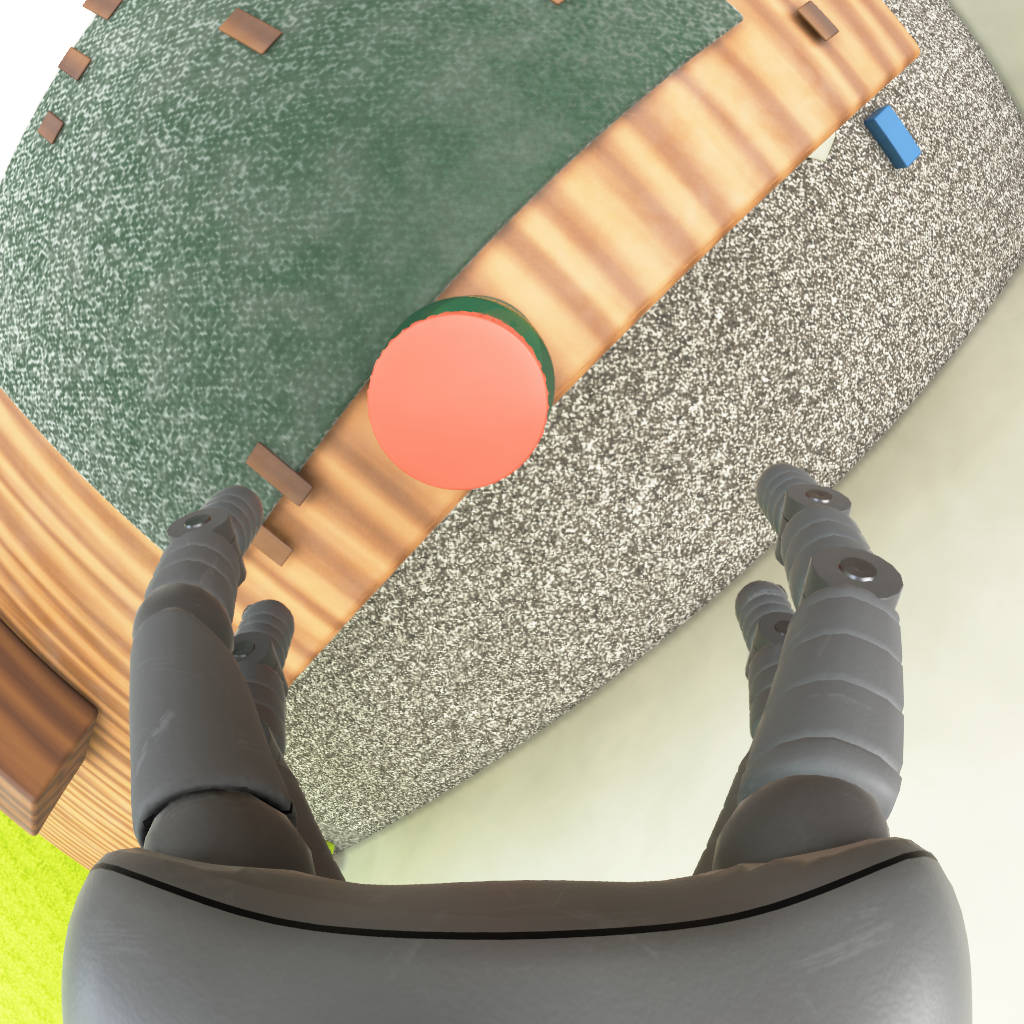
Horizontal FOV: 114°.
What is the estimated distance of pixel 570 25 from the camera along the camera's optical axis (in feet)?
0.68

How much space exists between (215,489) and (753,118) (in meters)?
0.45

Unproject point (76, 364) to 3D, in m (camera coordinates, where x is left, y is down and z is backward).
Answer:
(0.335, -0.113, -0.285)

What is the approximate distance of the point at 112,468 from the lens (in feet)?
1.05

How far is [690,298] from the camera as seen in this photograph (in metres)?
0.94

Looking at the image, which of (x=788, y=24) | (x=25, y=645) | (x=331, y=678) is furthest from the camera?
(x=331, y=678)

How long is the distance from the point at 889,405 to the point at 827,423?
0.20 m

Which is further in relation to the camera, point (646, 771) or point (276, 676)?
point (646, 771)

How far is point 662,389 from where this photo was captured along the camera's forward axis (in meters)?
1.03

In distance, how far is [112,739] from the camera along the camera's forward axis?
47.7 cm

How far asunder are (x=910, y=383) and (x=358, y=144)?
4.391 feet

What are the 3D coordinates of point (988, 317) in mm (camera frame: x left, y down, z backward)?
(-1278, -522, -889)

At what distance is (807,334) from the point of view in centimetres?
96.6

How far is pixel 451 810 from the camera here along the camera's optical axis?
1469 millimetres

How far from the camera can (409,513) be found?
34.8 centimetres

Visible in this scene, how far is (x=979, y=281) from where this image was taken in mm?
871

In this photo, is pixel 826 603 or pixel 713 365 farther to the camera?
pixel 713 365

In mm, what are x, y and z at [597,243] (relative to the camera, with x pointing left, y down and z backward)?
(-51, -160, -276)

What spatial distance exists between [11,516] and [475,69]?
565 millimetres

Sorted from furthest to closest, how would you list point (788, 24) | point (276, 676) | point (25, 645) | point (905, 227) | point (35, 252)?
point (905, 227)
point (25, 645)
point (35, 252)
point (788, 24)
point (276, 676)

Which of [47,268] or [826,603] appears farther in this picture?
[47,268]

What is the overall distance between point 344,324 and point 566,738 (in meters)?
1.29

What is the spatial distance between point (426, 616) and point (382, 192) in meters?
1.10
